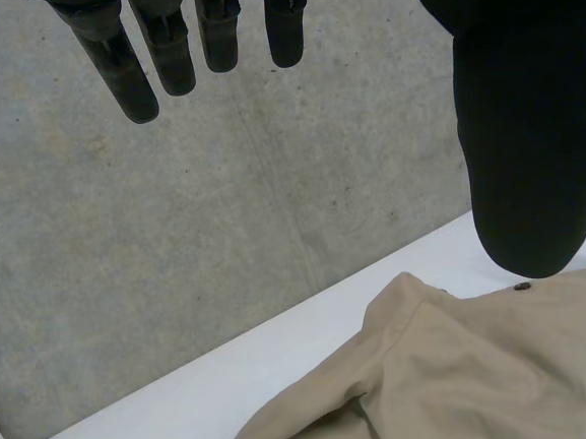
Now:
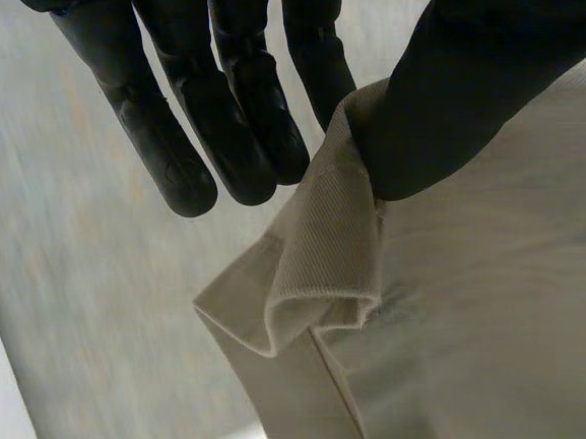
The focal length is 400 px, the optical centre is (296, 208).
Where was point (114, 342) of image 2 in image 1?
[44, 289]
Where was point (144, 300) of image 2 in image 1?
[73, 244]
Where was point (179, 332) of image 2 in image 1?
[114, 274]
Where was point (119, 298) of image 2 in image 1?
[44, 244]
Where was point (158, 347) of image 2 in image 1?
[93, 289]
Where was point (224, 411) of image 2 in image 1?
[166, 342]
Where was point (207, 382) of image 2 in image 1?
[147, 318]
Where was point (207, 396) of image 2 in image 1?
[148, 331]
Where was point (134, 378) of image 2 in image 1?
[71, 321]
